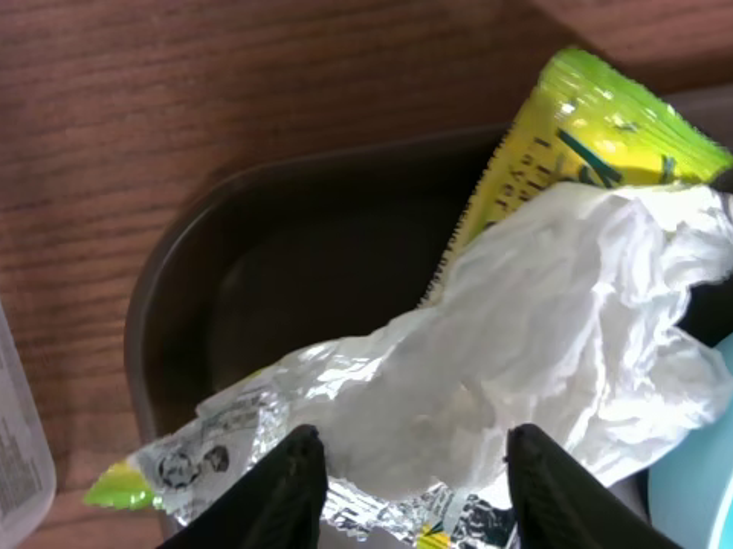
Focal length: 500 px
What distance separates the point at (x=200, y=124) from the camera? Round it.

around 5 inches

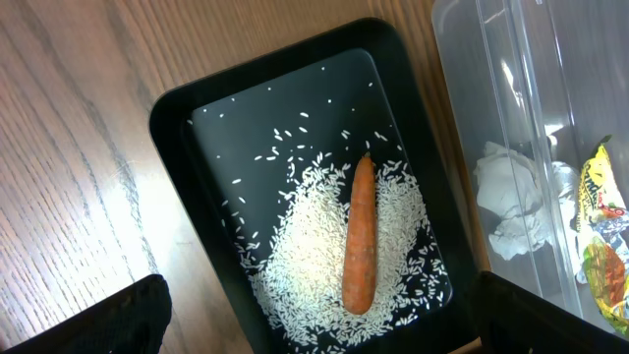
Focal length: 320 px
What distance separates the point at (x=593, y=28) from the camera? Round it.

around 12 inches

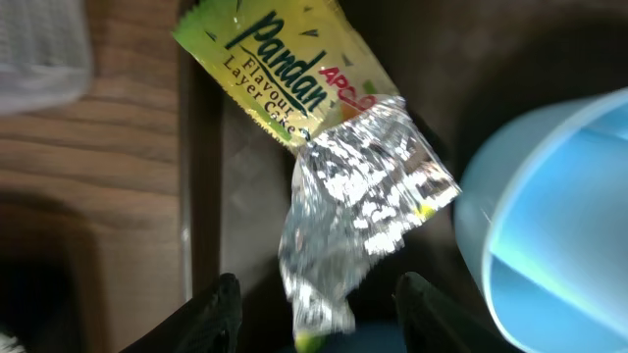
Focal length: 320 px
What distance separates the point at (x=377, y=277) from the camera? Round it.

around 7 inches

